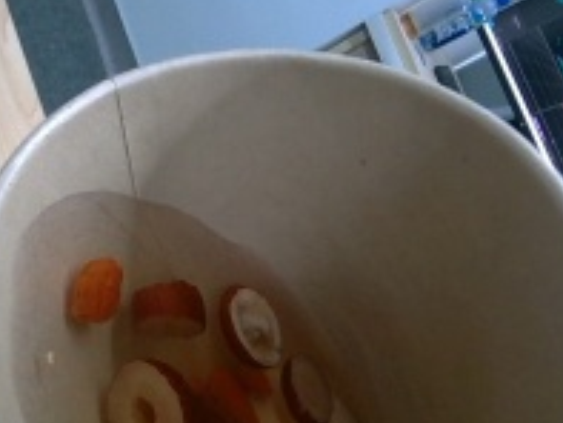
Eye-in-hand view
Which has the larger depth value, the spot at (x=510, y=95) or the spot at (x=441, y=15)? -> The spot at (x=510, y=95) is further.
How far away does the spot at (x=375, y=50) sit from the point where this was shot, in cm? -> The camera is 142 centimetres from the spot at (x=375, y=50).
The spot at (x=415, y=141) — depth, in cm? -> Depth: 10 centimetres.
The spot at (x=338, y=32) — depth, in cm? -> That's 146 centimetres.
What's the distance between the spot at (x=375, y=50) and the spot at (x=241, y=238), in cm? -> It's about 136 centimetres.
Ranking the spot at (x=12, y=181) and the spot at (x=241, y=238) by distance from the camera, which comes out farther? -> The spot at (x=241, y=238) is further.
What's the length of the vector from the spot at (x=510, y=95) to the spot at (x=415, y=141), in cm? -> They're about 175 centimetres apart.
